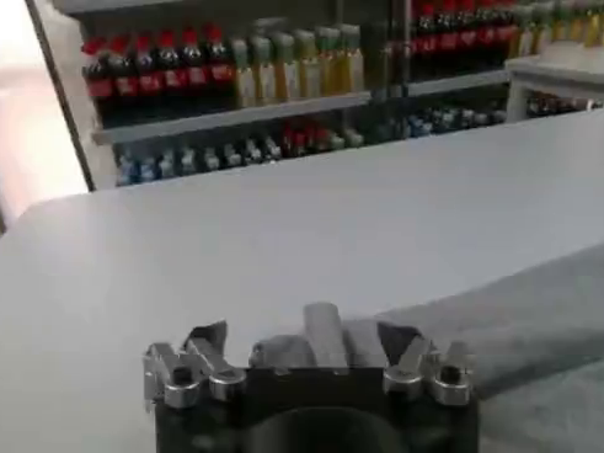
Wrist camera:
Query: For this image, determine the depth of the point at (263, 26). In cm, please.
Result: 152.0 centimeters
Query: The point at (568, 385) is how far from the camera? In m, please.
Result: 0.229 meters
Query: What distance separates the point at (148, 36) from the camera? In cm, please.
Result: 125.9 centimeters
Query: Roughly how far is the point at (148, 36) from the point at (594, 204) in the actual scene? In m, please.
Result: 1.284 meters
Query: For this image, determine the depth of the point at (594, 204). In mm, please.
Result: 416 millimeters
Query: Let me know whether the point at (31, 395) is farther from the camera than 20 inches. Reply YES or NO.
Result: NO
